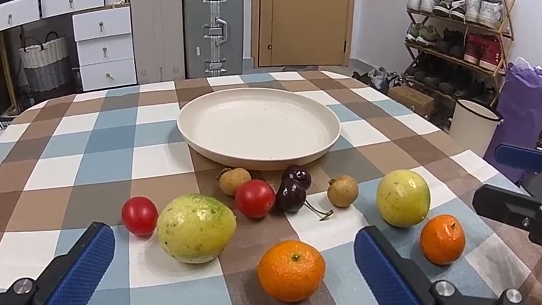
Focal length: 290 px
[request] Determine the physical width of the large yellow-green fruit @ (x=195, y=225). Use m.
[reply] around 0.046 m
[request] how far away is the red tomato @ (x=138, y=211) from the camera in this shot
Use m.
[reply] around 0.203 m
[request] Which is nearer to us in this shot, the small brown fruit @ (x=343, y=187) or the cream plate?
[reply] the small brown fruit
